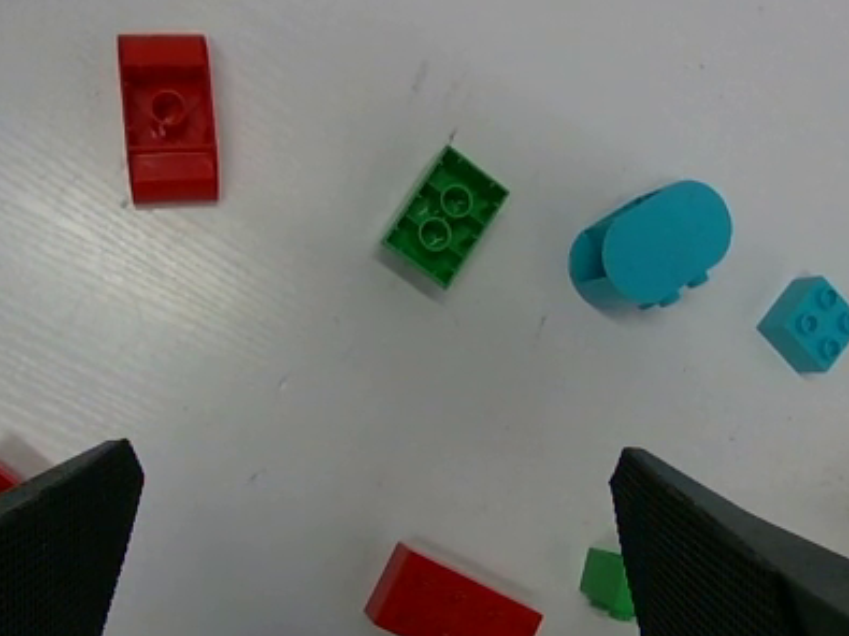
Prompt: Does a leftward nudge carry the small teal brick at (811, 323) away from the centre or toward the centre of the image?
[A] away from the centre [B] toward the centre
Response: [B]

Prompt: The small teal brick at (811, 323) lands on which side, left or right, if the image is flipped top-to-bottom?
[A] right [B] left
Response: [A]

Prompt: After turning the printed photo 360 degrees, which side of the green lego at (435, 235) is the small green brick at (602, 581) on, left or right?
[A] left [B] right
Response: [B]

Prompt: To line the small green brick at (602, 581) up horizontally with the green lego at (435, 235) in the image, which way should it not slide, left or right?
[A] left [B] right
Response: [B]

